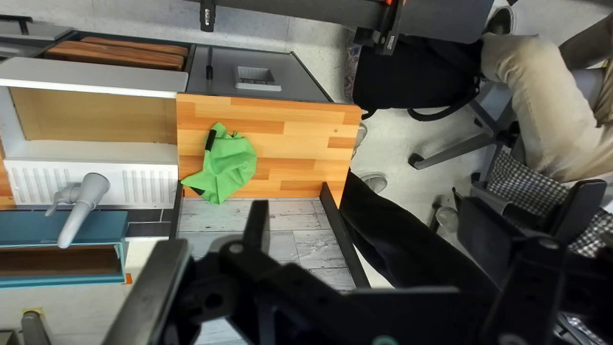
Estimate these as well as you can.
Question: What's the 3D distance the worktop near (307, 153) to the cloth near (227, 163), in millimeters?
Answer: Roughly 183 millimeters in a straight line.

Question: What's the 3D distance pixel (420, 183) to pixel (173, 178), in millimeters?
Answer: Roughly 1169 millimeters in a straight line.

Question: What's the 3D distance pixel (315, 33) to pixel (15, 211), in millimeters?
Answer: Roughly 965 millimeters in a straight line.

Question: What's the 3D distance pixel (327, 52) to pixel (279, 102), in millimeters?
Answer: Roughly 598 millimeters in a straight line.

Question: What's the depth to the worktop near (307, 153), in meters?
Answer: Somewhere near 0.792 meters.

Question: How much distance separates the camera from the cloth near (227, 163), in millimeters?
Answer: Roughly 704 millimeters from the viewpoint.

